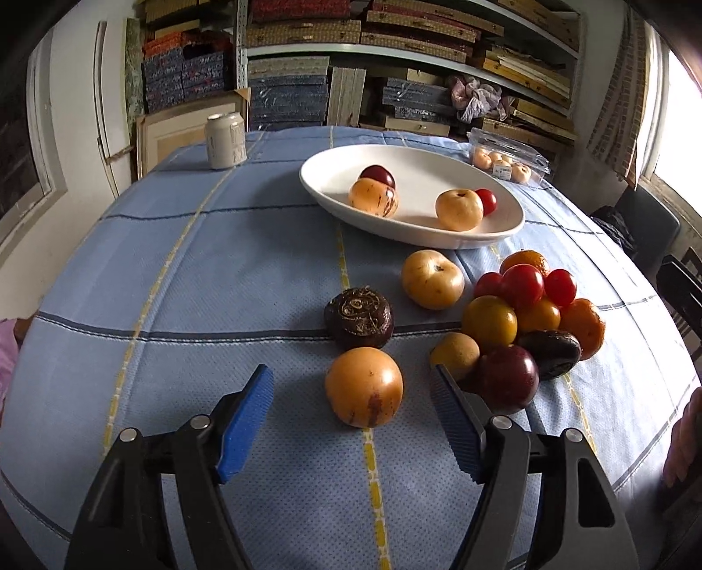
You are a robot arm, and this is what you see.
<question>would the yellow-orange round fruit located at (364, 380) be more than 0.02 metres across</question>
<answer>Yes.</answer>
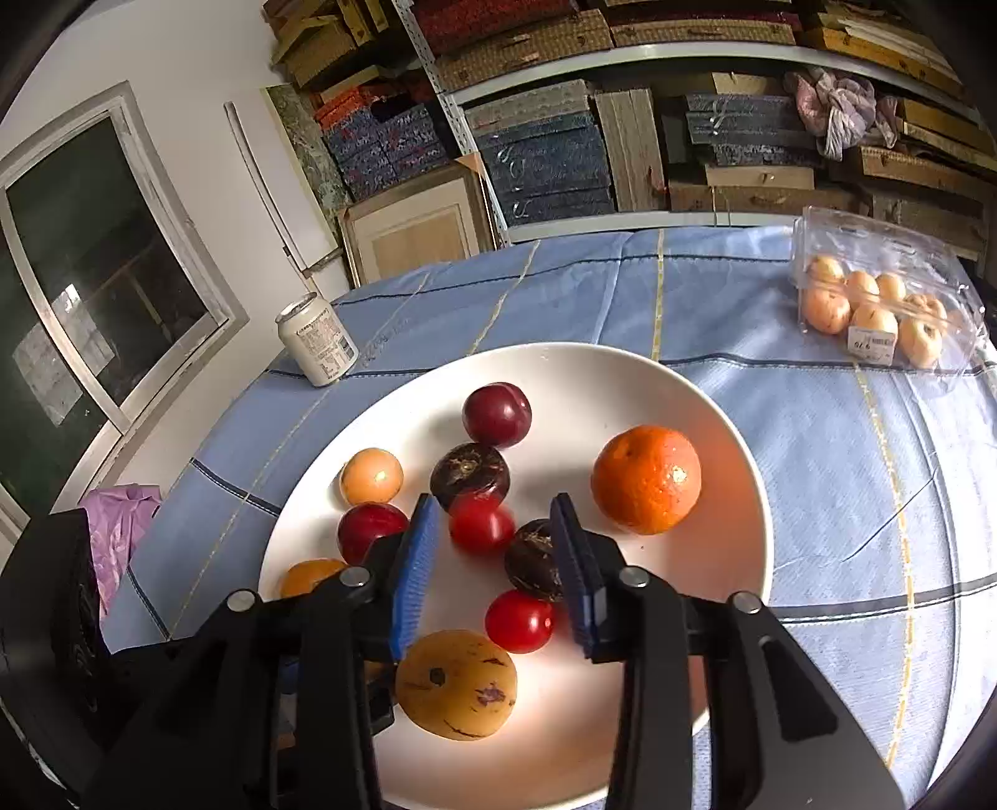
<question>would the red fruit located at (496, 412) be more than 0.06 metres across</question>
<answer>No.</answer>
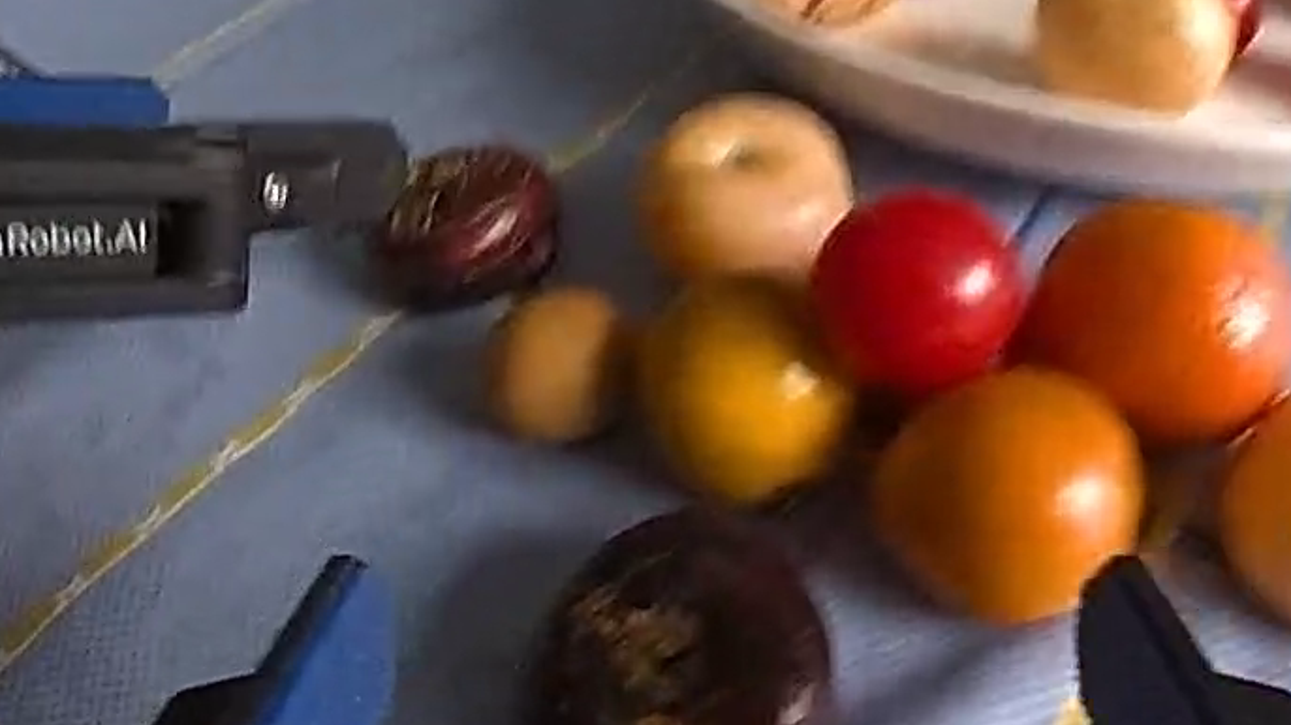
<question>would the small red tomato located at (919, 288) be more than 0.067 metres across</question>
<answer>No.</answer>
